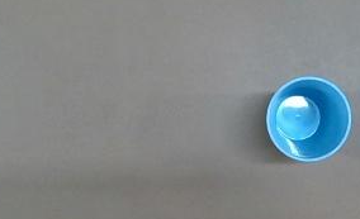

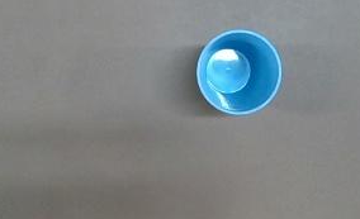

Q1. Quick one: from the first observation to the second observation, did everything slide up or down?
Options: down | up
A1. up

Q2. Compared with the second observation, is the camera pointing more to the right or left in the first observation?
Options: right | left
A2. left

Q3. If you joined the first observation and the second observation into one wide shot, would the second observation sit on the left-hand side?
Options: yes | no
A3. no

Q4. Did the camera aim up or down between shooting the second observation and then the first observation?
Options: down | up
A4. up

